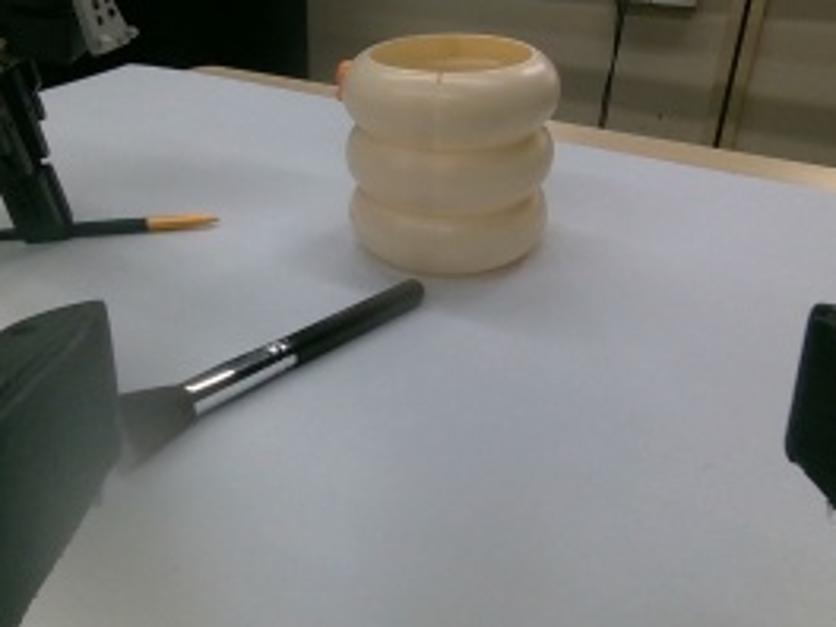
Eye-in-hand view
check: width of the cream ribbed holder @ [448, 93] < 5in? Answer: Yes.
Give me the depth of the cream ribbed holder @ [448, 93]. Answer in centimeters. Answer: 28.8cm.
